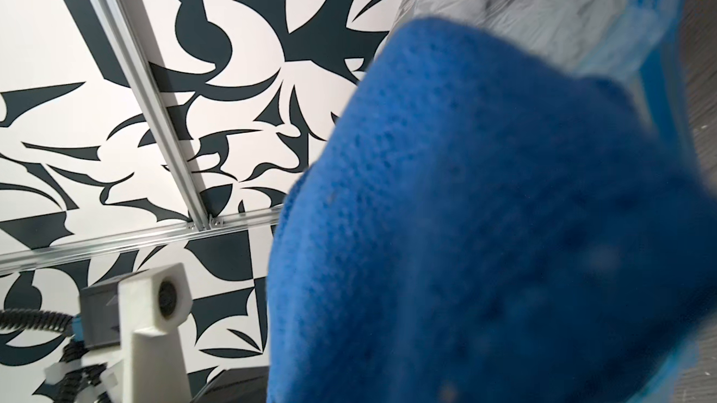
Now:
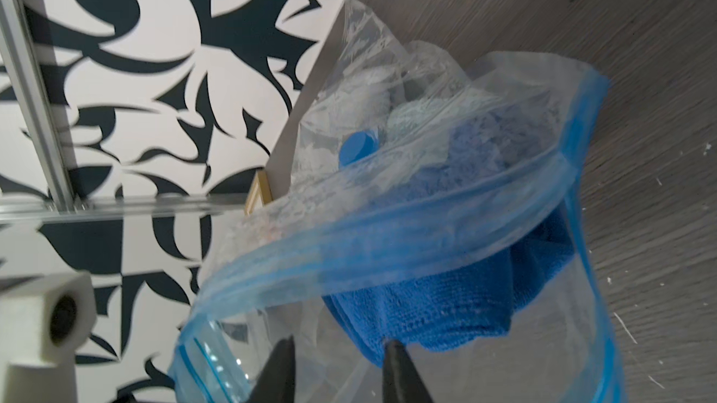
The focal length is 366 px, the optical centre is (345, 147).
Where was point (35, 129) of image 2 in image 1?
[171, 163]
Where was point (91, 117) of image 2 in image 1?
[210, 145]
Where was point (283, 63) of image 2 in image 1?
[360, 62]
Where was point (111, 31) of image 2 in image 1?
[213, 67]
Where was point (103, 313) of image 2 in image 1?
[243, 312]
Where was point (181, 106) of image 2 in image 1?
[278, 121]
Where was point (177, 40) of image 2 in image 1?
[265, 62]
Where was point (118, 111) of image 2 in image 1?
[229, 135]
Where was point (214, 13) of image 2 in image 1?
[291, 29]
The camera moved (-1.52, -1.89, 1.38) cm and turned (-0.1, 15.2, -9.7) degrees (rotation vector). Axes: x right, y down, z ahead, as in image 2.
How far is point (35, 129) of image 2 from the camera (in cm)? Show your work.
Same point in image 1: (171, 163)
Lens distortion: small
Without the rotation = (171, 163) rotated by (0.1, -15.2, 9.7) degrees = (31, 121)
Shift in y = 121 - 129 = -8 px, too small to triangulate
Depth by eye ≈ 58.2 cm
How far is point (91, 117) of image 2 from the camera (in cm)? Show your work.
Same point in image 1: (210, 145)
Lens distortion: small
Without the rotation = (210, 145) rotated by (0.1, -15.2, 9.7) degrees = (88, 109)
Shift in y = 109 - 117 = -8 px, too small to triangulate
Depth by eye ≈ 63.8 cm
